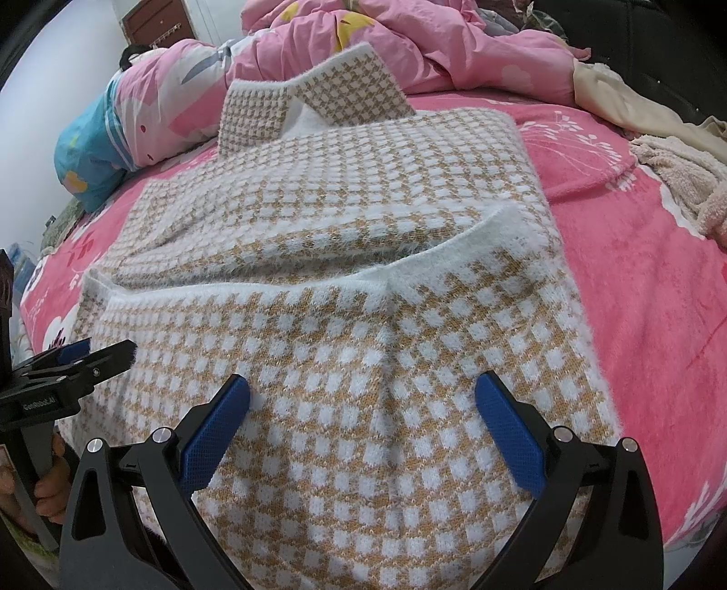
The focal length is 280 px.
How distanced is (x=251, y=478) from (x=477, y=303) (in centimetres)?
12.1

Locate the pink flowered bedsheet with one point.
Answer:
[636,272]

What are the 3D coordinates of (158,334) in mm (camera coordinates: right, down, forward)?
(-122, 20, 135)

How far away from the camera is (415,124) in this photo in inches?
7.96

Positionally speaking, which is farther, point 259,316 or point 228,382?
point 259,316

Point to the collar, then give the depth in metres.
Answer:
[355,86], 0.214 metres

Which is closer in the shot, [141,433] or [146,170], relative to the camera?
[141,433]

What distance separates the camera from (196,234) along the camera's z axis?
170 mm

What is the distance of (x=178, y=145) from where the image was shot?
45.9 cm

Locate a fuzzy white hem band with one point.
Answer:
[432,258]

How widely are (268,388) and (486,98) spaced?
47.8 cm

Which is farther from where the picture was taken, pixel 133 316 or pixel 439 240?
pixel 133 316

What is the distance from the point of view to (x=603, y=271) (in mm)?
125

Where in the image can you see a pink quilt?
(432, 46)

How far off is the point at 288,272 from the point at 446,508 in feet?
0.418

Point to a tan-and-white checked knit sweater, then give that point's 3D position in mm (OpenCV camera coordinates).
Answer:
(341,191), at (-13, -69, 169)

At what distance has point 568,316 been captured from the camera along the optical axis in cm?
8.8

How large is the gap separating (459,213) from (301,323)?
87mm

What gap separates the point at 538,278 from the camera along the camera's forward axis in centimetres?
9.7

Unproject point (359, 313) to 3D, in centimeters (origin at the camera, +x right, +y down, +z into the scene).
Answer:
(-0.1, 0.6, 12.0)

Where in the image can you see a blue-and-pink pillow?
(91, 145)

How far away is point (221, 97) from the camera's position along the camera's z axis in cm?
35.8

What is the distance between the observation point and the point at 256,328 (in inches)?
4.86
